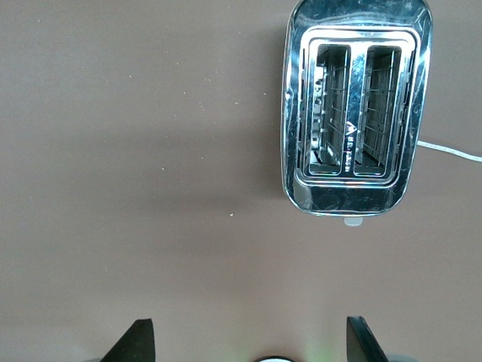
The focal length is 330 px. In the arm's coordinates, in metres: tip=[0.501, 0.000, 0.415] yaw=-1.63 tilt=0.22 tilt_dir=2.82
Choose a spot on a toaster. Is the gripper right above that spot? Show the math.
Toaster: pixel (358, 110)
Where the gripper would land: (276, 159)
Offset right in the picture ≈ 0.095 m
Offset up in the picture ≈ 0.089 m
Picture right, in the arm's axes = (cos(yaw), sin(yaw)) = (cos(-1.63), sin(-1.63)) = (-0.059, -0.998)
Picture up, in the arm's axes = (-sin(yaw), cos(yaw)) = (0.998, -0.059)
Move = offset right × picture right + offset up × picture up = 0.095 × (-0.059, -0.998) + 0.089 × (0.998, -0.059) = (0.083, -0.100) m
Target = tip + move = (0.501, 0.000) + (0.083, -0.100) = (0.584, -0.100) m
Length of the move = √(0.083² + (-0.100)²) = 0.130 m
Lined up (within 0.02 m)? 0.130 ≥ 0.02, so no
